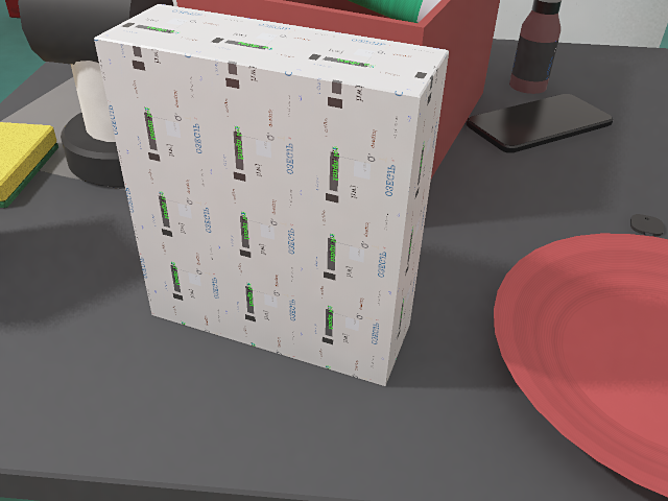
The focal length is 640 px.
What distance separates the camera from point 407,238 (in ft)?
1.129

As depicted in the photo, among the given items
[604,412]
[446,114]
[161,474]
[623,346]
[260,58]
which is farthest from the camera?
[446,114]

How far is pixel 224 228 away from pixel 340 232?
74mm

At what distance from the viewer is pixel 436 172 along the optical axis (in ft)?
2.000

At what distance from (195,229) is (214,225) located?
1.5 cm

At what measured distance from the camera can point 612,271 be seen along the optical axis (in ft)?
1.585

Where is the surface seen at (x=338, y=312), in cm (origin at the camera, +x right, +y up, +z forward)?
(0.3, -3.7, 38.0)

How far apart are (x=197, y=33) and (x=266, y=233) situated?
0.369 ft

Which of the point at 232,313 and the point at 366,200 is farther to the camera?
the point at 232,313

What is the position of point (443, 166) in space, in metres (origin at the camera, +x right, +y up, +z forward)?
(0.106, 0.082, 0.619)

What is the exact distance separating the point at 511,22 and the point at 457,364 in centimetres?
81.2

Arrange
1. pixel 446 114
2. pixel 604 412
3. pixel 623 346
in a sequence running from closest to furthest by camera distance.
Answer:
pixel 604 412, pixel 623 346, pixel 446 114

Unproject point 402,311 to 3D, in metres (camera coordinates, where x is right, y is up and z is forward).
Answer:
(0.042, -0.038, 0.395)

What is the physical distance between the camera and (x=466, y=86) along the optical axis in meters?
0.636

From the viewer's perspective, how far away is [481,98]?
74.1cm

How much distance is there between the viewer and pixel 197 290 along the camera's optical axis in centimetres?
41.4

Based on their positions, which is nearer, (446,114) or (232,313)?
(232,313)

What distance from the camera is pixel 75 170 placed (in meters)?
0.574

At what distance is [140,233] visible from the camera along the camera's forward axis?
40.1 centimetres

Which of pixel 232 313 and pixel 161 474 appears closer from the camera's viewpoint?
pixel 161 474

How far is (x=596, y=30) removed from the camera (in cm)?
105.6

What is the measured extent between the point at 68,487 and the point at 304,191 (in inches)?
8.35
